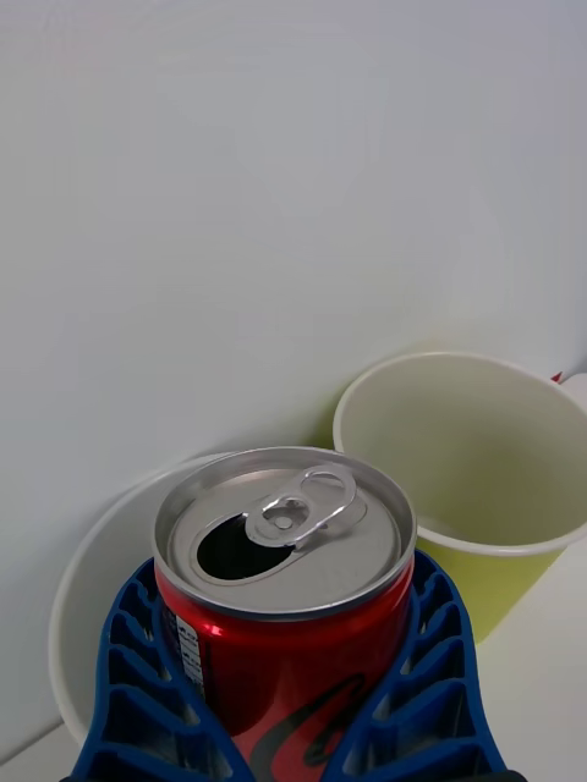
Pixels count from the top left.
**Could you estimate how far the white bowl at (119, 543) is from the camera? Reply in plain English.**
33.5 cm or so.

